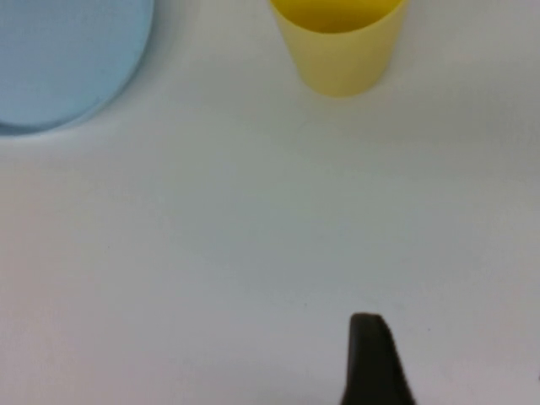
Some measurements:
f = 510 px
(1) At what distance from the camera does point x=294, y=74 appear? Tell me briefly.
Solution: The z-distance from the camera to point x=294, y=74 is 333mm.
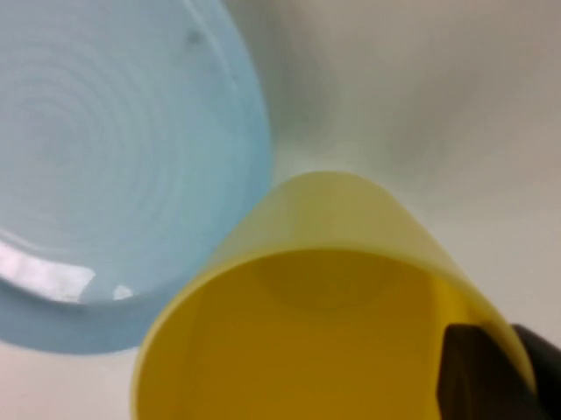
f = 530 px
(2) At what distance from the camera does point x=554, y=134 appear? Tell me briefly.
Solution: The z-distance from the camera to point x=554, y=134 is 204mm.
